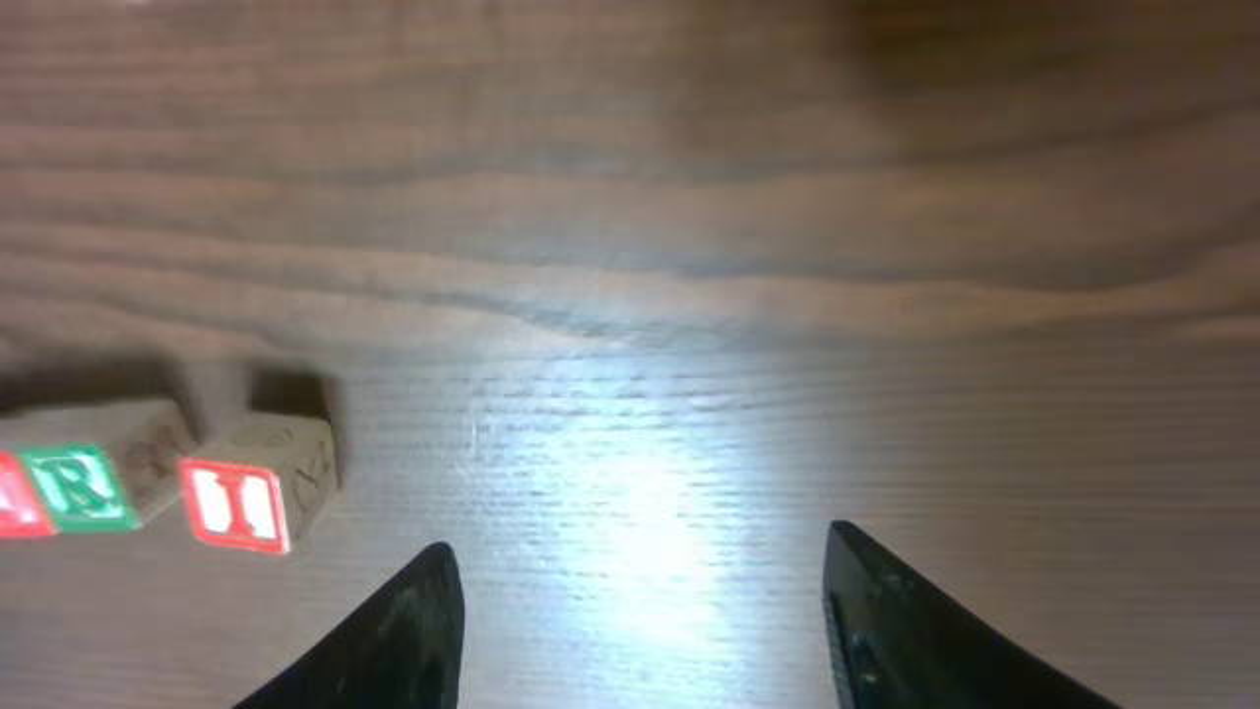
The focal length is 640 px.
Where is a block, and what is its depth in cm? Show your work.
Position in the image: (260, 473)
Edge pixels: (250, 549), (264, 414)
Span in the image = √((264 - 250)² + (549 - 414)²) = 136 px
Actual span ≈ 4.2 cm
Depth = focal length × actual span / span in the image = 640 × 4.2 / 136 = 19.8 cm
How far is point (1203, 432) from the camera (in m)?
0.174
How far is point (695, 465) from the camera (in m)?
0.197
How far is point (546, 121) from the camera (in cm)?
16.4
